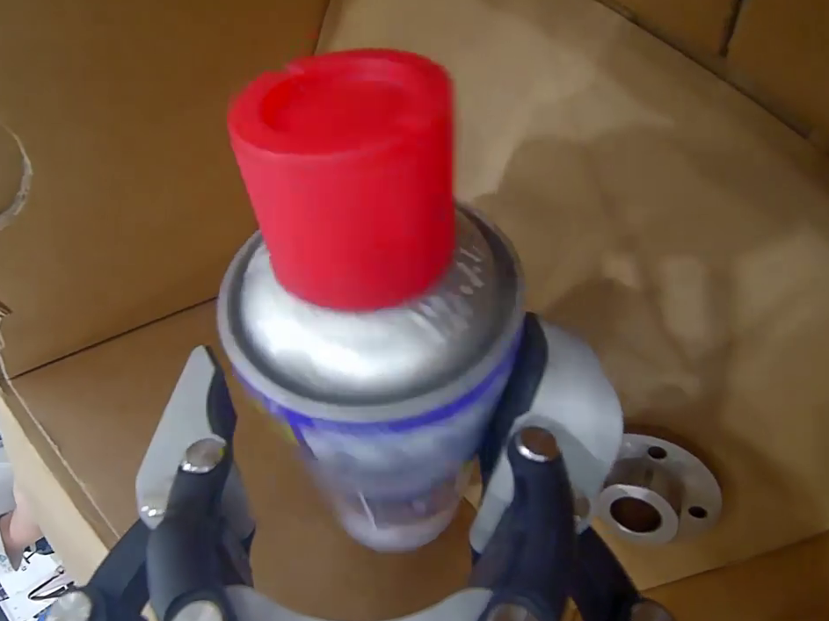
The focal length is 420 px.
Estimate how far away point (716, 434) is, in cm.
15.0
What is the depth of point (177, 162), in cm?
18.1
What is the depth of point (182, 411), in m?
0.103
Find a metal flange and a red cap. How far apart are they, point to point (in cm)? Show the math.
Metal flange: at (653, 503), depth ~ 15.7 cm
Red cap: at (345, 169), depth ~ 5.5 cm
Offset in the image plane ~ 14.2 cm
Depth offset = 15.7 - 5.5 = 10.2 cm
Total distance = sqrt(offset in the image plane**2 + depth offset**2) = sqrt(14.2**2 + 10.2**2) = 17.5 cm
